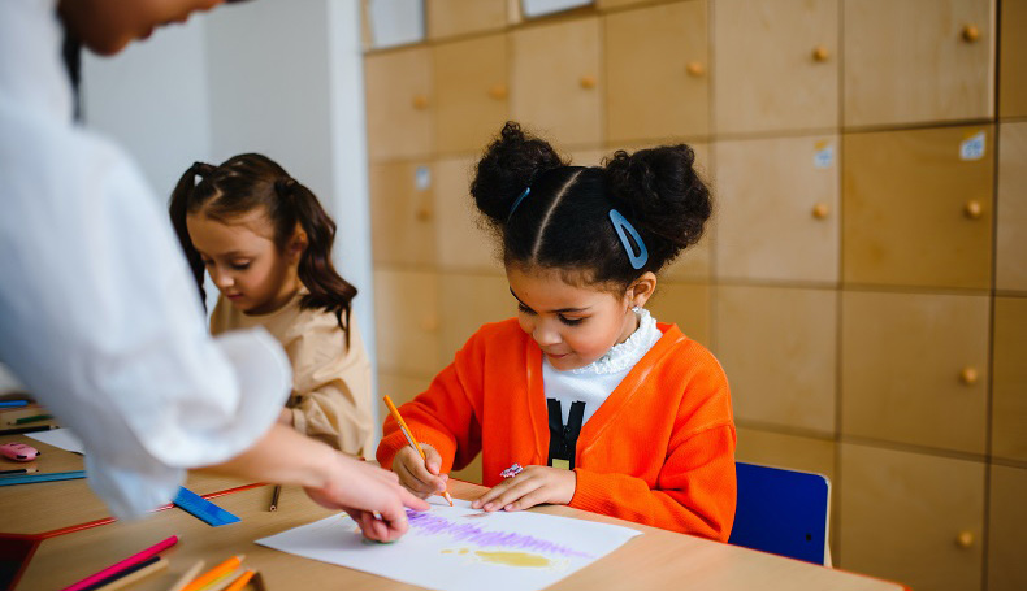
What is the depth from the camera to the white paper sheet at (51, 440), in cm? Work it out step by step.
Opposite edges: (26, 434), (83, 453)
Actual size parallel to the image plane ≈ 10.7 cm
Size in the image = √((83 − 26)² + (453 − 434)²) = 60 px
Focal length ≈ 910 px
Depth = focal length × actual size / size in the image = 910 × 10.7 / 60 = 162.3 cm
